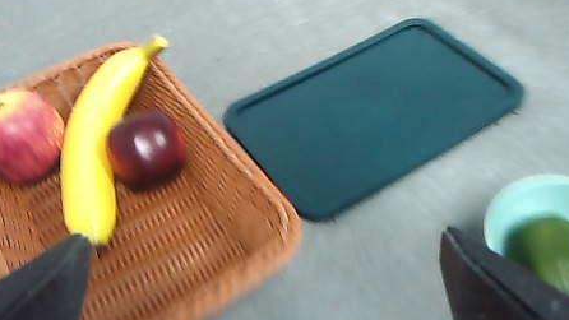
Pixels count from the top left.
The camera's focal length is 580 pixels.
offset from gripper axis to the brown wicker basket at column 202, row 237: left 2.1in; down 7.5in
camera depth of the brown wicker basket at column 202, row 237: 18.4in
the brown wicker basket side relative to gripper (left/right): left
